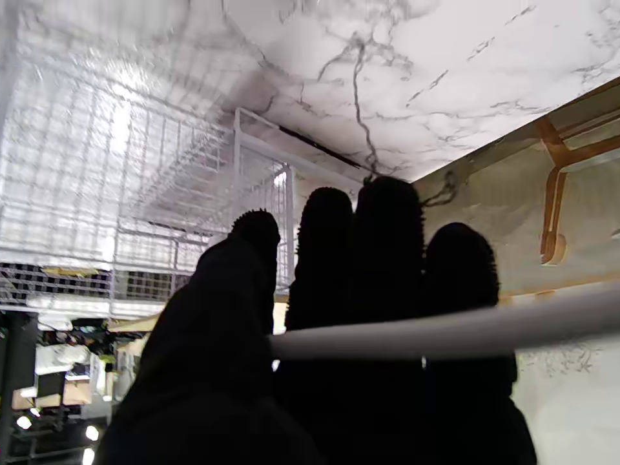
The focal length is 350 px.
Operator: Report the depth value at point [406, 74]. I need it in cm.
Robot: The depth is 31.0 cm.
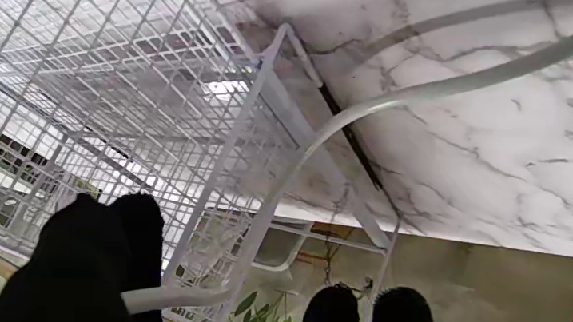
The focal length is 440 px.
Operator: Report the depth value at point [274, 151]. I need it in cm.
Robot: The depth is 31.5 cm.
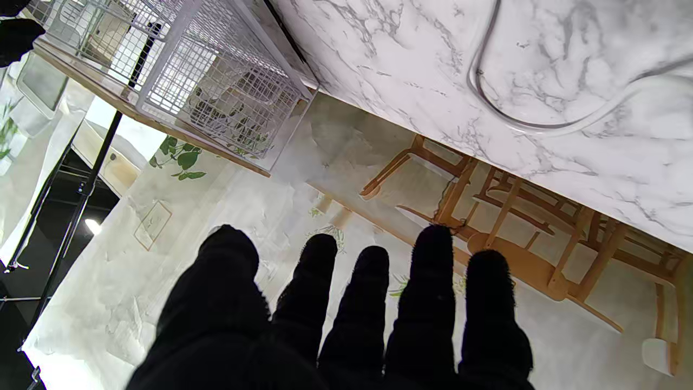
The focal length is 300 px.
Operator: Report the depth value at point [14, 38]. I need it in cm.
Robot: The depth is 27.8 cm.
